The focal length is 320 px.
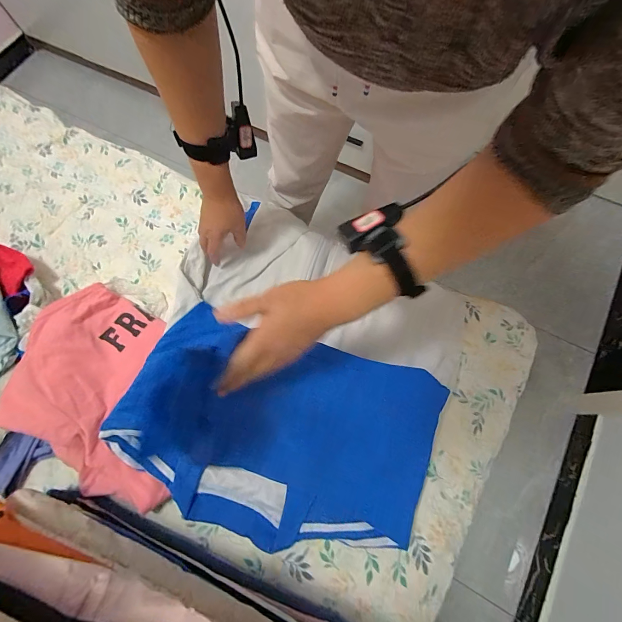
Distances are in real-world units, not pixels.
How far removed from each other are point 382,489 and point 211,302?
0.422 m

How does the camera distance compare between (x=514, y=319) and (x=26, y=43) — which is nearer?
(x=514, y=319)

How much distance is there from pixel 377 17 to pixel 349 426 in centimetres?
48.5

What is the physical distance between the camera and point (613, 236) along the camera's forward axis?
3.949 feet

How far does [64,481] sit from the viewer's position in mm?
526

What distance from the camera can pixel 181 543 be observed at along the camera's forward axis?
48.9cm

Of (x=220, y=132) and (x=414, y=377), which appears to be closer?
(x=220, y=132)

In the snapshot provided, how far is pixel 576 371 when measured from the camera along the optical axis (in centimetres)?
107.3

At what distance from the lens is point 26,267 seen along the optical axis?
601 mm

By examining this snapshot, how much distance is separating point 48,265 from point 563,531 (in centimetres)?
139.1

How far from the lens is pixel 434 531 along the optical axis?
0.481 m

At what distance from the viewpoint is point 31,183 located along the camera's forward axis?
72.4 centimetres

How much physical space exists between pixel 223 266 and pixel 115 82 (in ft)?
5.607

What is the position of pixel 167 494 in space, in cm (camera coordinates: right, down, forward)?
(-22.0, 28.0, 49.0)

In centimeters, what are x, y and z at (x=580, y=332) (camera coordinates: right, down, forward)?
(94.2, 7.5, 112.2)

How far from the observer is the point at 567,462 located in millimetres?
943

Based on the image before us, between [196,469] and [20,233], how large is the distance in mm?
633

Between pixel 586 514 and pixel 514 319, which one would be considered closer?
pixel 514 319

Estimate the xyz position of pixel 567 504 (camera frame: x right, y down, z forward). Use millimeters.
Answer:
(699, 528, 875)

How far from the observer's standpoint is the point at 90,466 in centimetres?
49.9

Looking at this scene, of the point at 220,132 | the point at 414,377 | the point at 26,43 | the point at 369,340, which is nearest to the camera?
the point at 220,132

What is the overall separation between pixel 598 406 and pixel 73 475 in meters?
1.321

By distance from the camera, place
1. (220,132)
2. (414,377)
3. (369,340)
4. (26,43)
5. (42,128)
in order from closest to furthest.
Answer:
(220,132) < (414,377) < (369,340) < (42,128) < (26,43)
